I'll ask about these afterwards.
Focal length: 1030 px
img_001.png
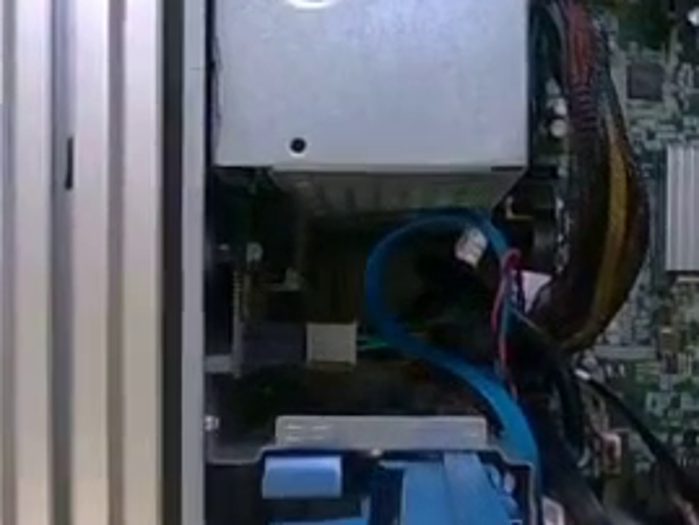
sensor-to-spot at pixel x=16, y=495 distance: 0.37 meters.
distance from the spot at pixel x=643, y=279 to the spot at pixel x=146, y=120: 0.18 meters.
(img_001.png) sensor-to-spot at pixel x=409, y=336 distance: 0.28 meters.
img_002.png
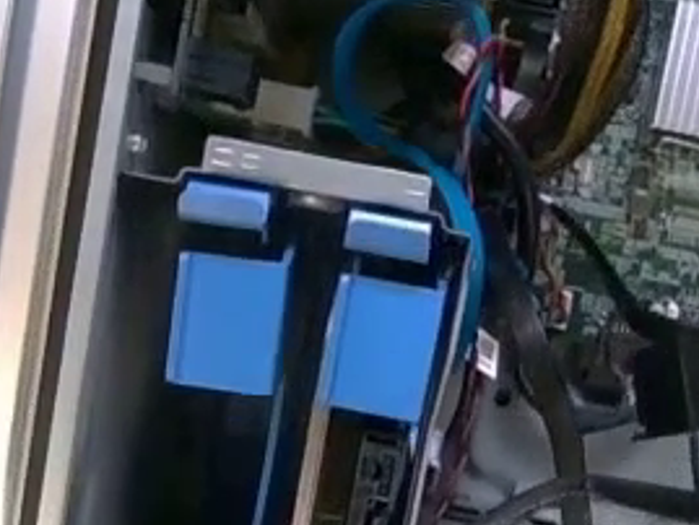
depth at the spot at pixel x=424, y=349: 0.20 meters.
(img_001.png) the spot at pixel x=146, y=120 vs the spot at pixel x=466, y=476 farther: The spot at pixel x=146, y=120.
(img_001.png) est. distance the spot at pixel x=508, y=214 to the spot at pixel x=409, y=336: 0.08 meters.
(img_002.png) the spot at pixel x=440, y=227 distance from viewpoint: 0.20 meters.
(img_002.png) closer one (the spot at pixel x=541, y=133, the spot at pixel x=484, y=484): The spot at pixel x=541, y=133.
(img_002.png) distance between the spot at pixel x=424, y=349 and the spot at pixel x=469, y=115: 0.07 meters.
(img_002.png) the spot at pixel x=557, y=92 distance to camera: 0.27 meters.
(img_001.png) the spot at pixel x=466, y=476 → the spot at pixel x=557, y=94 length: 0.16 meters.
